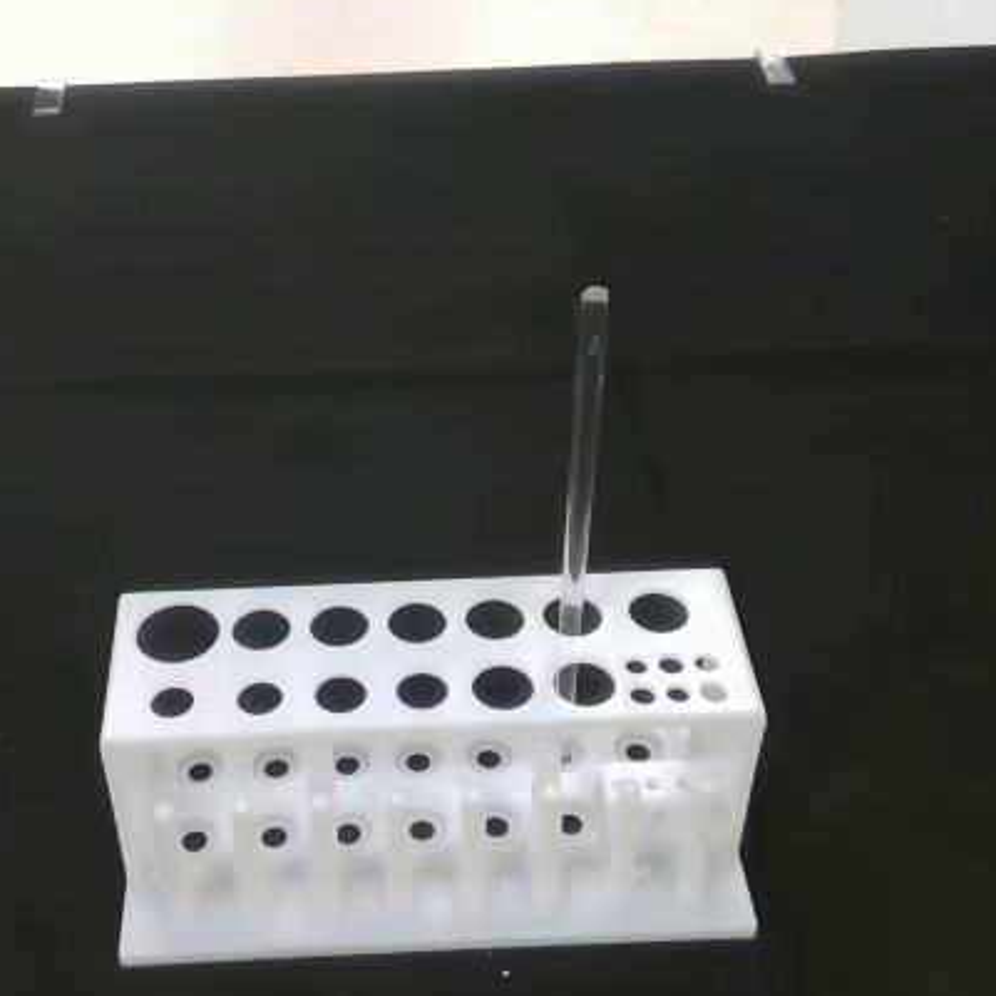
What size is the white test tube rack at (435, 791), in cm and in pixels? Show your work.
Physical size ≈ 22.7 cm
Edges: (107, 780), (759, 751)
Size in the image = √((759 - 107)² + (780 - 751)²) = 653 px
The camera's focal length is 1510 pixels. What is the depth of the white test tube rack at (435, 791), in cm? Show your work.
Distance = focal length · physical size / size in the image = 1510 · 22.7 / 653 = 52.5 cm
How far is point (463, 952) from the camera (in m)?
0.55
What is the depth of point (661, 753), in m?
0.54
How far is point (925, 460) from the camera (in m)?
0.75
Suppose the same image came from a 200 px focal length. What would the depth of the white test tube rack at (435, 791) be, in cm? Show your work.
Distance = focal length · physical size / size in the image = 200 · 22.7 / 653 = 7.0 cm
